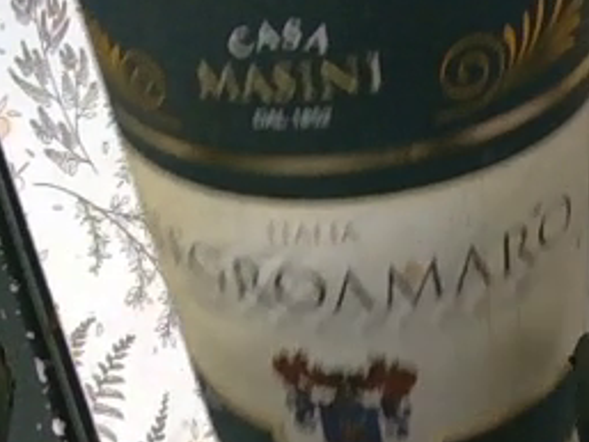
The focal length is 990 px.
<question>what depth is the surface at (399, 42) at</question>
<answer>107 mm.</answer>
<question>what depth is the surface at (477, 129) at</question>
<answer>116 mm.</answer>
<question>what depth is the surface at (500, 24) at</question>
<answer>110 mm.</answer>
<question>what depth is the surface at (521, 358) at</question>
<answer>142 mm.</answer>
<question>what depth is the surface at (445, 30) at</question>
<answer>108 mm.</answer>
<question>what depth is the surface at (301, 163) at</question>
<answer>117 mm.</answer>
